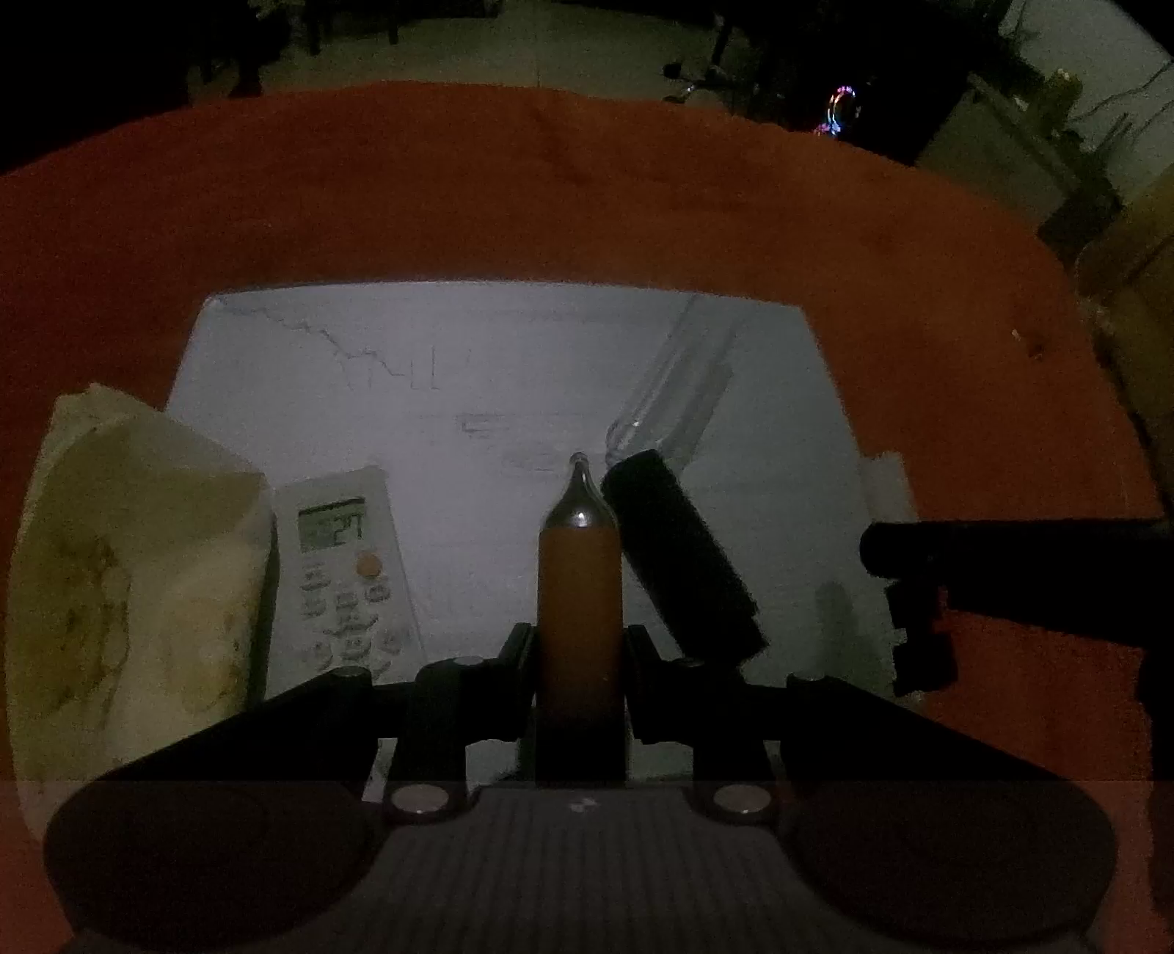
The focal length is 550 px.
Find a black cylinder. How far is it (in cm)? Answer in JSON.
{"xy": [678, 557], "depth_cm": 20.4}
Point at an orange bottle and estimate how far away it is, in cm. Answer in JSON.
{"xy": [579, 587], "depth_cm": 13.2}
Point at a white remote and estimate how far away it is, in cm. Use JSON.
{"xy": [344, 565], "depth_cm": 18.3}
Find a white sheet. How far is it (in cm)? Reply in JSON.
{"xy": [469, 382], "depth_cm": 24.0}
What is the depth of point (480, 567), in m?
0.205
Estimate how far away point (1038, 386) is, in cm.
39.3
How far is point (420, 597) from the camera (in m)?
0.195
